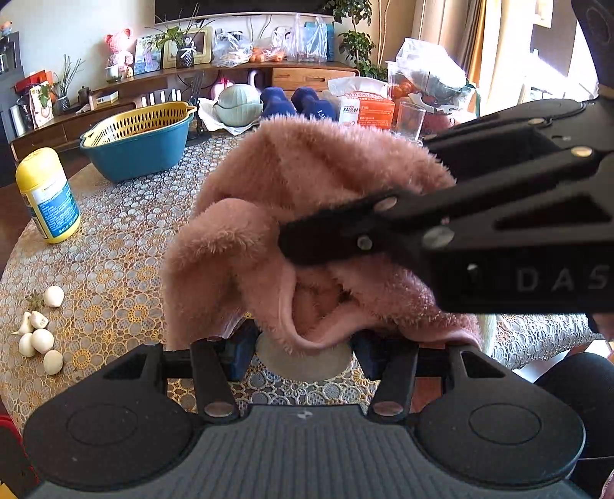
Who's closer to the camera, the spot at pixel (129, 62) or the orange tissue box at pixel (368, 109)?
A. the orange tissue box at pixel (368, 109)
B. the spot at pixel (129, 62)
A. the orange tissue box at pixel (368, 109)
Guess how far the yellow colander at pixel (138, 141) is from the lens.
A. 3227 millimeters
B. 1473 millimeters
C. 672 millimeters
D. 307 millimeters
D. 307 millimeters
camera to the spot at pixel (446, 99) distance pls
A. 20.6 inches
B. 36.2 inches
A. 20.6 inches
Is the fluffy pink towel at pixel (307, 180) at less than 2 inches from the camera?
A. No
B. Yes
A. No
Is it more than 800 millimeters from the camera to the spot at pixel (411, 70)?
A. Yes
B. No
B. No
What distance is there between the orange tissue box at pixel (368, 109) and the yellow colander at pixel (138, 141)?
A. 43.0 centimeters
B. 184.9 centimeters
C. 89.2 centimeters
A. 43.0 centimeters
